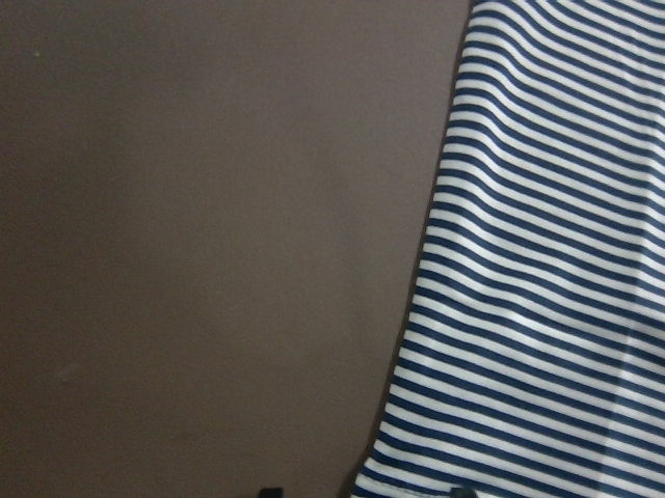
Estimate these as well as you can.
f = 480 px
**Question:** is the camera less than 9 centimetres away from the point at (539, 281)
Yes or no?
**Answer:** No

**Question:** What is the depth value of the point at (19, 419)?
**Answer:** The point at (19, 419) lies at roughly 15.7 centimetres from the camera.

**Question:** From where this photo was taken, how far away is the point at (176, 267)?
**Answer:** The point at (176, 267) appears at a camera distance of 16.9 centimetres.

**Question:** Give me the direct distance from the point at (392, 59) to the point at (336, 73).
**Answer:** In the real scene, the point at (392, 59) and the point at (336, 73) are separated by 2.3 centimetres, point to point.

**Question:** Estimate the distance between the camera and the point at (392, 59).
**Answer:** As far as I can tell, the point at (392, 59) is 18.4 centimetres from the camera.

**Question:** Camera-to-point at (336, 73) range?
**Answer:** The point at (336, 73) lies at roughly 18.1 centimetres from the camera.

